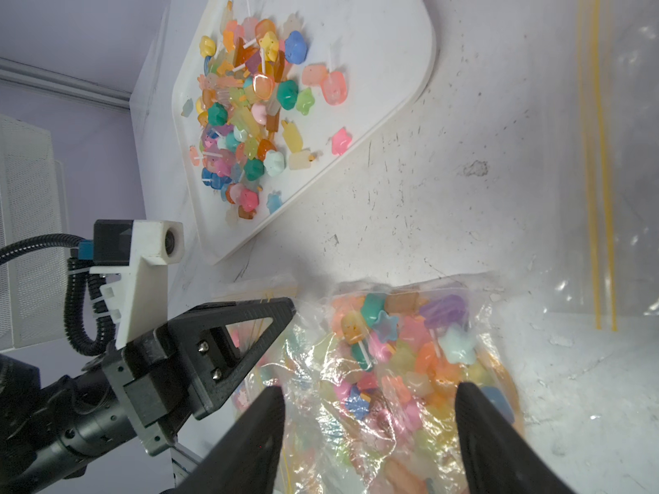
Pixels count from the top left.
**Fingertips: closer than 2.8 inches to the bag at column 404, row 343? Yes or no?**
no

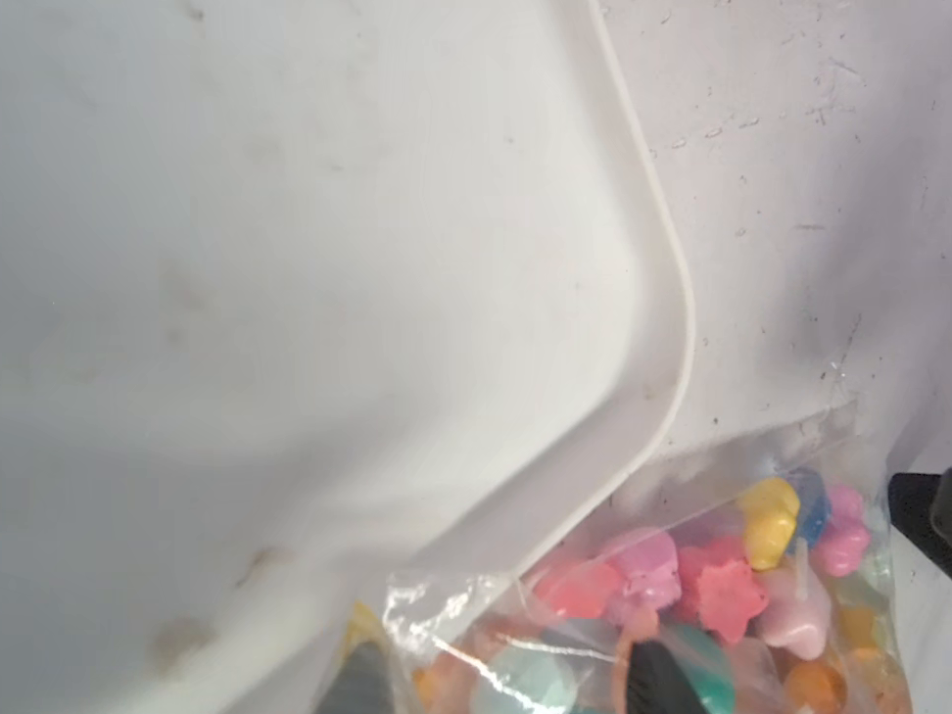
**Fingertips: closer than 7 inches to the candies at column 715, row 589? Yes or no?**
yes

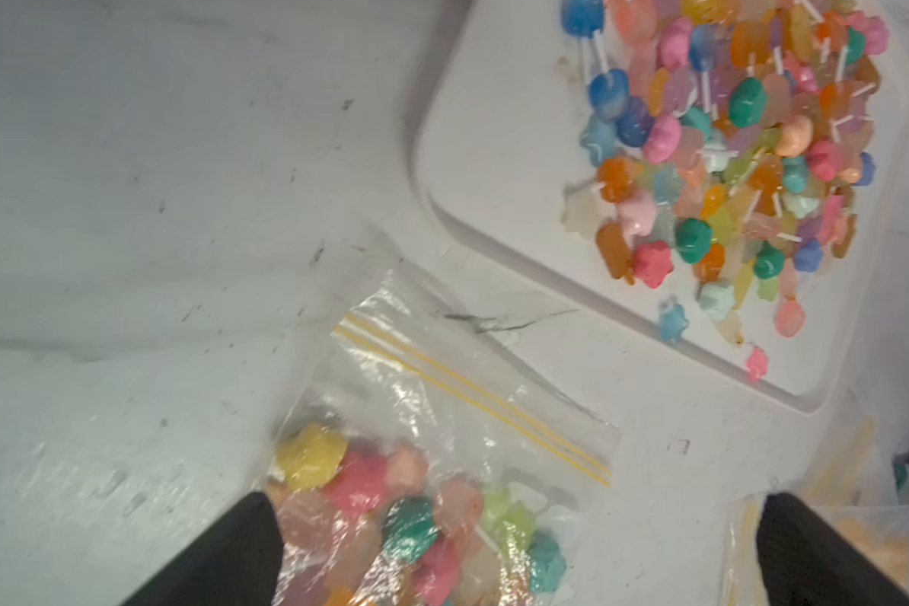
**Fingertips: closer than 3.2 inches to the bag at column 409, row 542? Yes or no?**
no

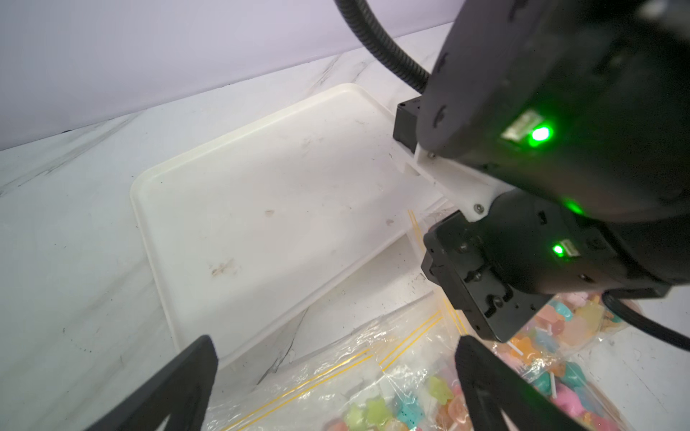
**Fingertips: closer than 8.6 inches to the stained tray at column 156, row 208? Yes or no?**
no

